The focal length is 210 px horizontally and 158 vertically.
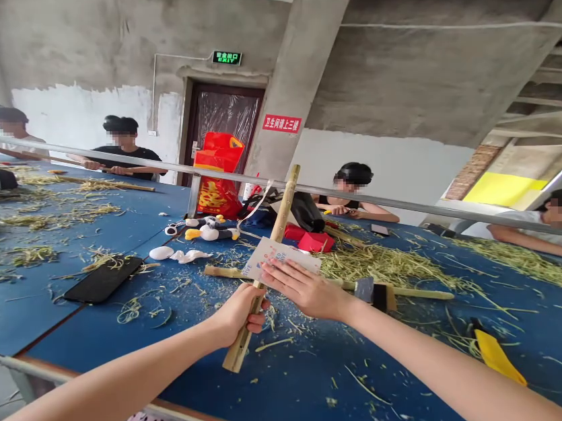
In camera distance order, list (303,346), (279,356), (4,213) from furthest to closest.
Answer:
(4,213), (303,346), (279,356)

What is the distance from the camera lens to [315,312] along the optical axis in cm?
37.1

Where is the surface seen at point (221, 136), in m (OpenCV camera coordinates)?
(-0.222, -0.367, 0.763)

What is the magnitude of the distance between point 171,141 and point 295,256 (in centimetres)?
303.2

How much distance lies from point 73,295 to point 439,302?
856 mm

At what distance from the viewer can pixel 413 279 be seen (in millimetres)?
748

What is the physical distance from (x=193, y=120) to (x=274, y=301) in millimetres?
3101

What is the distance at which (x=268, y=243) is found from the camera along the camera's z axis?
1.483 ft

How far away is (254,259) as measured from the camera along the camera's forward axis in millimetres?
412

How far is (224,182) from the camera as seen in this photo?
743 mm

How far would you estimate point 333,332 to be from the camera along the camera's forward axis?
1.402 feet

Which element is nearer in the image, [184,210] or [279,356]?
[279,356]

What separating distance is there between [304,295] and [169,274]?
0.301 metres

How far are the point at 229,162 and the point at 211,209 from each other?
0.263 metres

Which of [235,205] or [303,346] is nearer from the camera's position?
[303,346]

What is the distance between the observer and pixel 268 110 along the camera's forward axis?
237.2 centimetres

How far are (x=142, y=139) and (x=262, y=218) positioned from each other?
2952 mm

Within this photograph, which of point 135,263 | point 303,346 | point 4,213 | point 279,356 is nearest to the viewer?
point 279,356

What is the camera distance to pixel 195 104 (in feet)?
8.587

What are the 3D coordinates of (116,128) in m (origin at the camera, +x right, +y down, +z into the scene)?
(-1.095, -0.739, 1.232)

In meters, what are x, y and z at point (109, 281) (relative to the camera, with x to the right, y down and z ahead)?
(-0.347, 0.193, 0.367)

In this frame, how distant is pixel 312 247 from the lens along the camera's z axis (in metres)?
0.705

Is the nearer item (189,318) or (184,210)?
(189,318)
